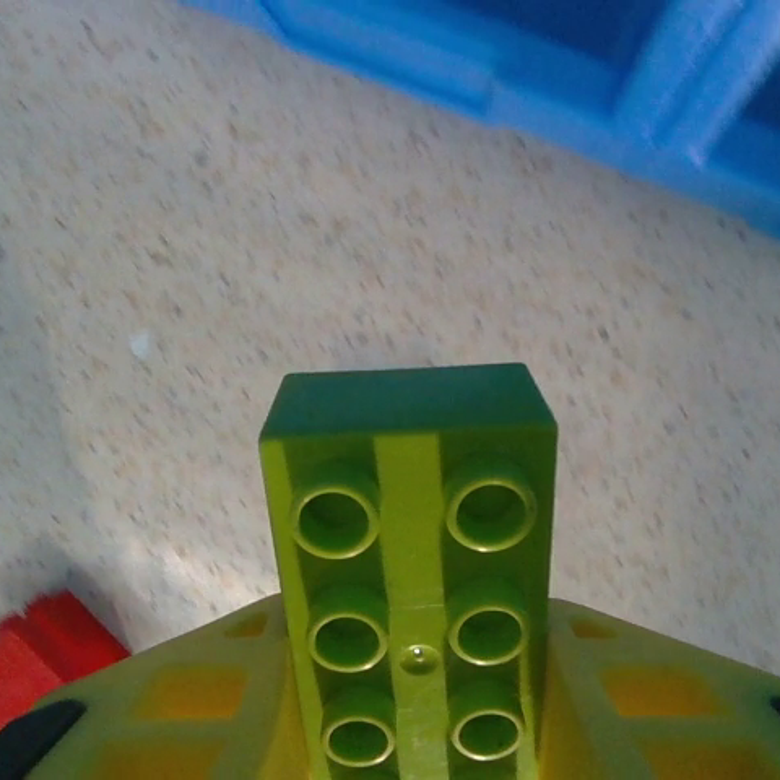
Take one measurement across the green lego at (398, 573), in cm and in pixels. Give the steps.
Actual size ≈ 3.2 cm
Opposite edges: (279, 576), (547, 570)
Apparent size = √((547 − 279)² + (576 − 570)²) = 268 px
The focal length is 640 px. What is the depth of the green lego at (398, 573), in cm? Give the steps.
Distance = focal length × actual size / apparent size = 640 × 3.2 / 268 = 7.6 cm
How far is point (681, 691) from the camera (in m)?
0.07
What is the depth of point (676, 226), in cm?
21.3
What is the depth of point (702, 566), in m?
0.23
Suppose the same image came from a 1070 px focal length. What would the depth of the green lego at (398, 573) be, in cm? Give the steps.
Distance = focal length × actual size / apparent size = 1070 × 3.2 / 268 = 12.8 cm
